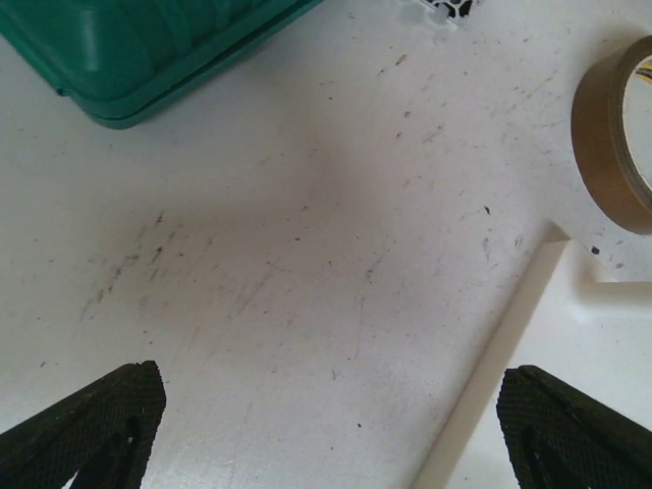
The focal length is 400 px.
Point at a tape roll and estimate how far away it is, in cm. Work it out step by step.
Pixel: (618, 188)
Edges: (611, 55), (611, 219)
Apparent size = 219 - 55 = 164 px
True size ≈ 8.0 cm
Distance from the camera = focal length * true size / apparent size = 400 * 8.0 / 164 = 19.5 cm
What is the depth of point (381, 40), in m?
0.165
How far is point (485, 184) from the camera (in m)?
0.176
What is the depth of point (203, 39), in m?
0.108
